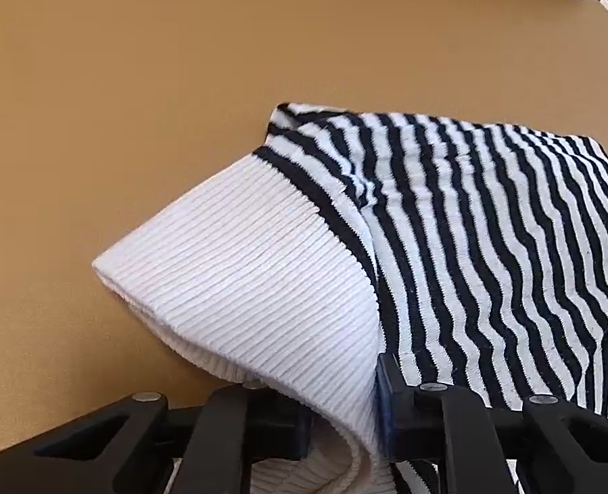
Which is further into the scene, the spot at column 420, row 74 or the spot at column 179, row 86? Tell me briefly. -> Looks like the spot at column 420, row 74.
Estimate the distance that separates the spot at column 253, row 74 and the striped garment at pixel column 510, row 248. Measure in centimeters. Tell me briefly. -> 13.7 cm or so.
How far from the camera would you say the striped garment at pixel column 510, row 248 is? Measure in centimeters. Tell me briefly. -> About 21.3 cm from the camera.
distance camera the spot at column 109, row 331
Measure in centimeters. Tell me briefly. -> It's about 15.3 cm away.
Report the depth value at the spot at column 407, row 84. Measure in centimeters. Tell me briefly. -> Looks like 24.8 cm.
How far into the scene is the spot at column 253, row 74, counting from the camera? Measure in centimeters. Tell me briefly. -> Its depth is about 21.2 cm.
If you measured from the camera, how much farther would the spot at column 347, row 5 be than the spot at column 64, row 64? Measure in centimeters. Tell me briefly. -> It's 7.9 cm farther away.
